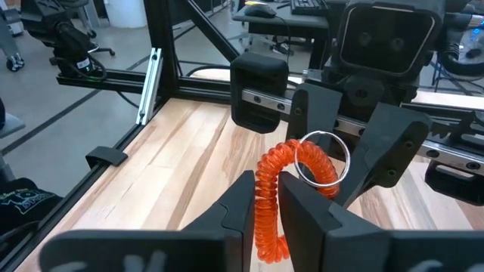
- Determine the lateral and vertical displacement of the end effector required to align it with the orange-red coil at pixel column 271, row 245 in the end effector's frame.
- 0.1 inches to the right / 1.0 inches down
